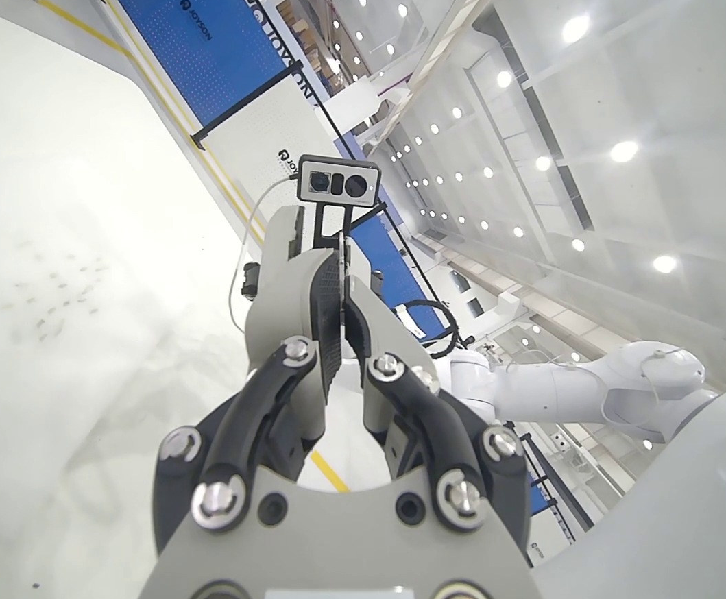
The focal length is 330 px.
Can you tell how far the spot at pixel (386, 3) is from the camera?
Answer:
Roughly 5349 mm
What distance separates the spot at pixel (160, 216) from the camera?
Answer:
Roughly 426 mm
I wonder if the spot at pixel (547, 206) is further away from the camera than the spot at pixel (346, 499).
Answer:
Yes
